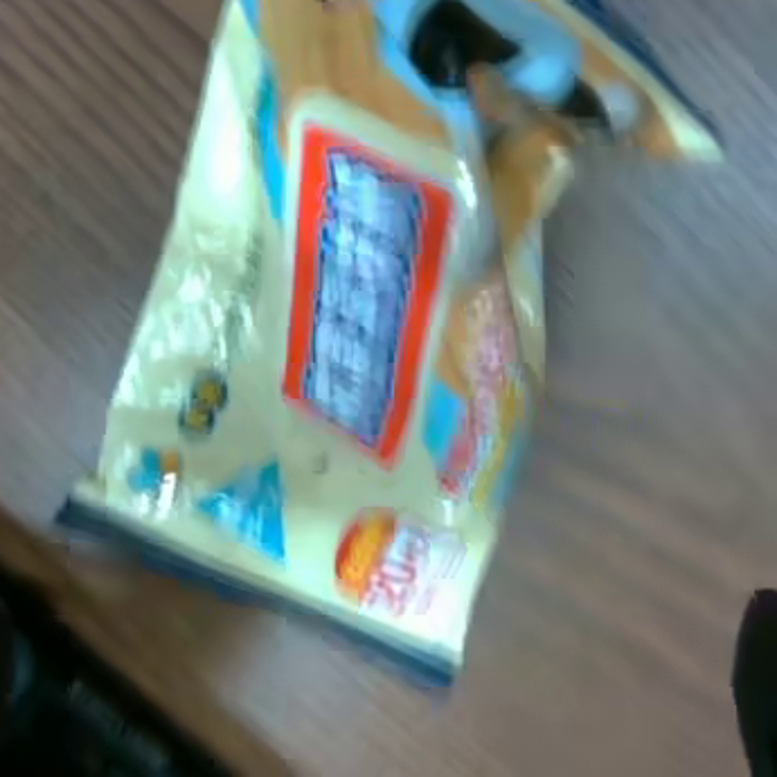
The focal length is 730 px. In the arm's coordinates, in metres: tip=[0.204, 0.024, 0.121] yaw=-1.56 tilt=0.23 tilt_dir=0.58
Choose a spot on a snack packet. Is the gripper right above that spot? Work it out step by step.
Snack packet: pixel (359, 329)
Going straight down, the gripper lands at: (406, 408)
Error right in the image ≈ -0.012 m
Error up in the image ≈ 0.019 m
Image right, in the arm's axes = (cos(yaw), sin(yaw)) = (cos(-1.56), sin(-1.56)) = (0.011, -1.000)
Image up, in the arm's axes = (-sin(yaw), cos(yaw)) = (1.000, 0.011)
Move = error right × image right + error up × image up = -0.012 × (0.011, -1.000) + 0.019 × (1.000, 0.011) = (0.019, 0.012) m
New position = tip + move = (0.204, 0.024) + (0.019, 0.012) = (0.223, 0.036) m
Length of the move = √(0.019² + 0.012²) = 0.022 m
Lined up (within 0.02 m)? 0.022 ≥ 0.02, so no
